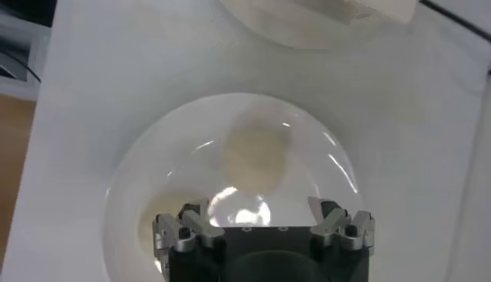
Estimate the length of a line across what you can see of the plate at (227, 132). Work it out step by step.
True span ≈ 27.8 cm
Edges: (104, 216), (333, 135)
Span in pixels = √((333 - 104)² + (216 - 135)²) = 243 px
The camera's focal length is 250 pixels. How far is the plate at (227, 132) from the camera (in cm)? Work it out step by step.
Distance = focal length · true span / span in pixels = 250 · 27.8 / 243 = 28.6 cm
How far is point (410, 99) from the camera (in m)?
0.357
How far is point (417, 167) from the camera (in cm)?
36.3
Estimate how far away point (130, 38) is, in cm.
28.8
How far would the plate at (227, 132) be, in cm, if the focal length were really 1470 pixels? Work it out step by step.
Distance = focal length · true span / span in pixels = 1470 · 27.8 / 243 = 168.2 cm
